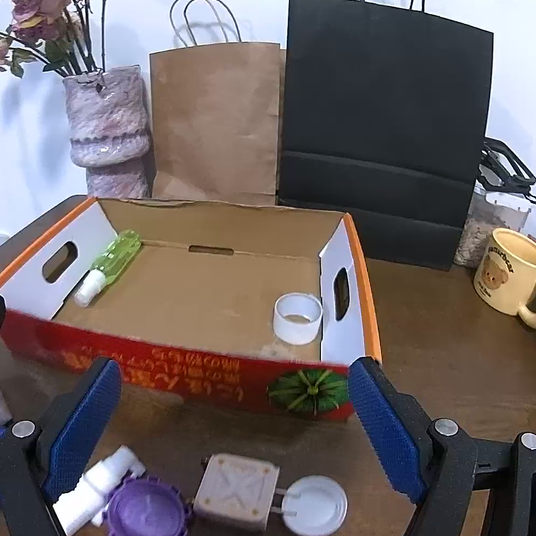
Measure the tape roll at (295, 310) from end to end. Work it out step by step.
Actual size ≈ 5.0 cm
Edges: (297, 292), (297, 345)
Size in the image = 345 − 292 = 53 px
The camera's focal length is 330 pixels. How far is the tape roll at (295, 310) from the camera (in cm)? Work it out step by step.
Depth = focal length × actual size / size in the image = 330 × 5.0 / 53 = 31.1 cm
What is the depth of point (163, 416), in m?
0.231
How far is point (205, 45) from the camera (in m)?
0.381
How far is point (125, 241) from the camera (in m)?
0.391
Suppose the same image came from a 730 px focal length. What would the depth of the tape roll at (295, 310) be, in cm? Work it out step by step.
Depth = focal length × actual size / size in the image = 730 × 5.0 / 53 = 68.9 cm
